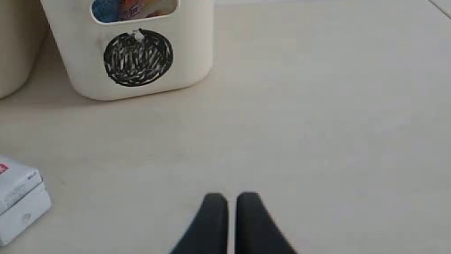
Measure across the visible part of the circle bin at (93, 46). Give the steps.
Physical size: about 15.7 cm
Opposite edges: (43, 4), (212, 4)
Size in the image = 212 - 43 = 169 px
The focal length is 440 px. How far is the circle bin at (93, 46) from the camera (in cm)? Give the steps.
Depth = focal length * physical size / size in the image = 440 * 15.7 / 169 = 40.9 cm
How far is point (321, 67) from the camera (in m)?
0.518
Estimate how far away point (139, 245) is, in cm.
32.3
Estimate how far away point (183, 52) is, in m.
0.452
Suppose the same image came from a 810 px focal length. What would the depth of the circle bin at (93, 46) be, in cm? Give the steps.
Depth = focal length * physical size / size in the image = 810 * 15.7 / 169 = 75.2 cm
